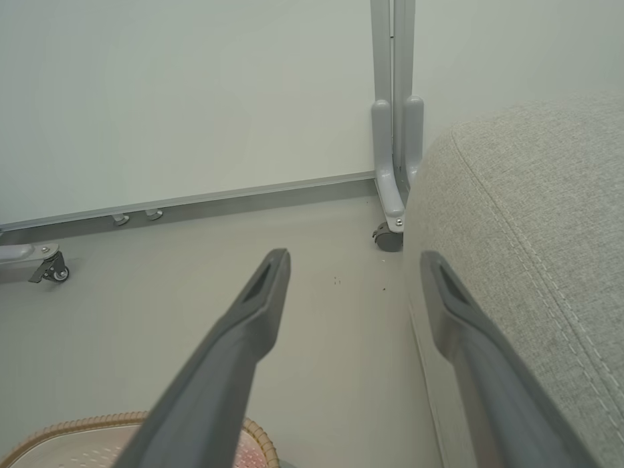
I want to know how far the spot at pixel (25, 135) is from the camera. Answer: 68.4 centimeters
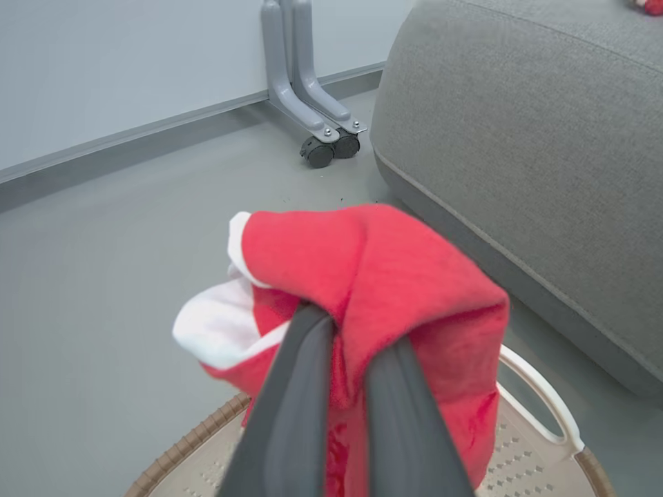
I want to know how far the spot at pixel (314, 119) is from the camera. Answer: 63.9 centimeters
